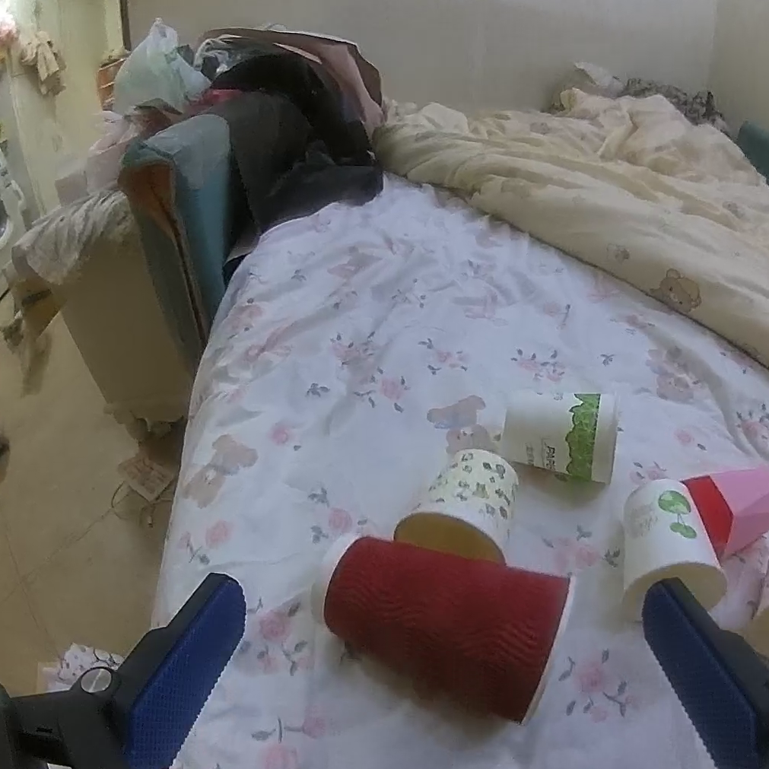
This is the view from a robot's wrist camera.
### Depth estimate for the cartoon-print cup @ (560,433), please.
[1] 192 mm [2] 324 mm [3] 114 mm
2

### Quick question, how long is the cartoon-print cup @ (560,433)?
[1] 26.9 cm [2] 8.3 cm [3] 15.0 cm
2

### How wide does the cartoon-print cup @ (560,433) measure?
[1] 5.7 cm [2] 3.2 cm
1

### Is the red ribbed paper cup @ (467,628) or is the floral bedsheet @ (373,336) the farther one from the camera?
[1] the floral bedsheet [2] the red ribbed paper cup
1

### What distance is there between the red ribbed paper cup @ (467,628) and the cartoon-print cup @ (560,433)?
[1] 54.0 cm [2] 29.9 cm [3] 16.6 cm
3

